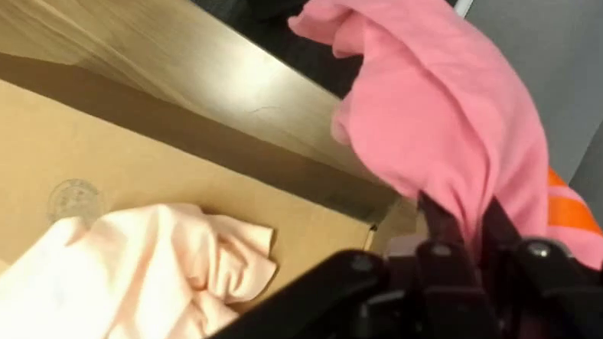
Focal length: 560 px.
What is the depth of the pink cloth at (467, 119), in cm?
17.7
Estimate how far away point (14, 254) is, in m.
0.46
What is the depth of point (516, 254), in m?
0.13
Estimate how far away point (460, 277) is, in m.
0.12
